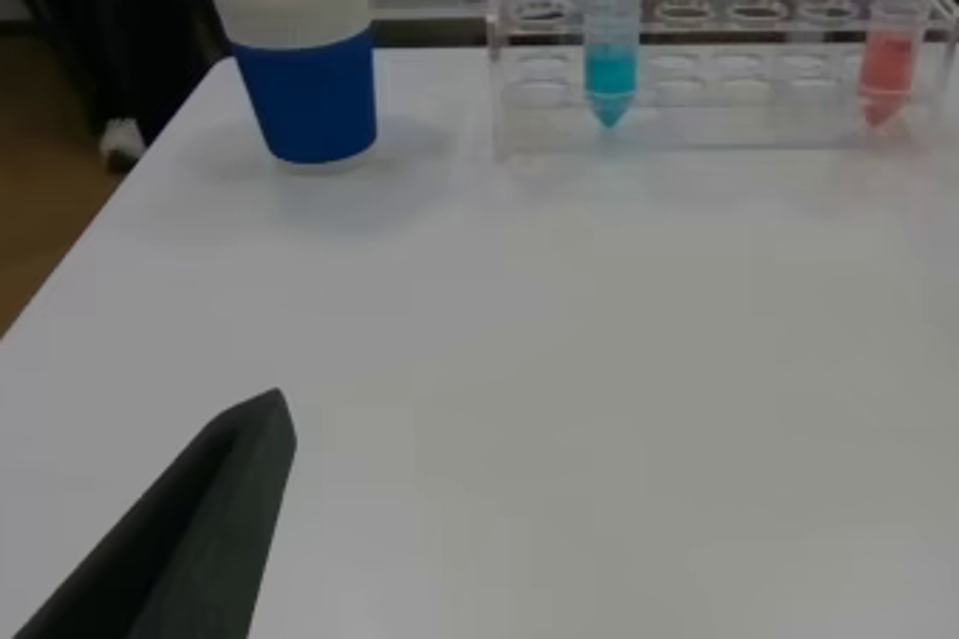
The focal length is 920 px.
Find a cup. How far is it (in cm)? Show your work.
Position in the image: (326, 72)
Opposite edges: (239, 64), (372, 58)
Apparent size = √((372 − 239)² + (64 − 58)²) = 133 px
True size ≈ 6.3 cm
Depth = focal length × true size / apparent size = 920 × 6.3 / 133 = 43.6 cm
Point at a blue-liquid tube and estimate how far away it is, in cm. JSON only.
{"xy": [603, 80], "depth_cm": 47.2}
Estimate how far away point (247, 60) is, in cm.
44.0
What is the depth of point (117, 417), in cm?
34.3
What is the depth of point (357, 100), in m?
0.464
